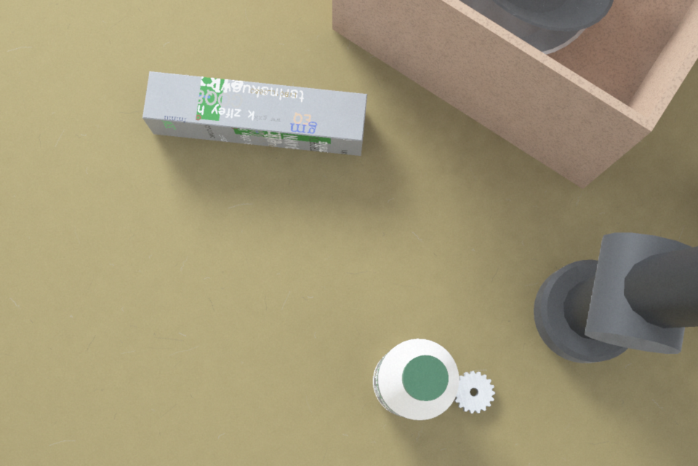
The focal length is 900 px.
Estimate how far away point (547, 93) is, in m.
0.648
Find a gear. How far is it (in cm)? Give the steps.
Pixel: (481, 392)
Opposite edges: (471, 412), (479, 372)
Size in the image = sqrt((479 - 471)^2 + (412 - 372)^2) = 41 px
Physical size: about 3.3 cm
Depth = focal length * physical size / size in the image = 900 * 3.3 / 41 = 72.4 cm
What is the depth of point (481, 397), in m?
0.730
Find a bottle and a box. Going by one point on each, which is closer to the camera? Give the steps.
Bottle: pixel (416, 380), depth: about 58.6 cm
Box: pixel (255, 113), depth: about 73.1 cm
Depths: 58.6 < 73.1
Answer: bottle
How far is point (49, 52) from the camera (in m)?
0.786
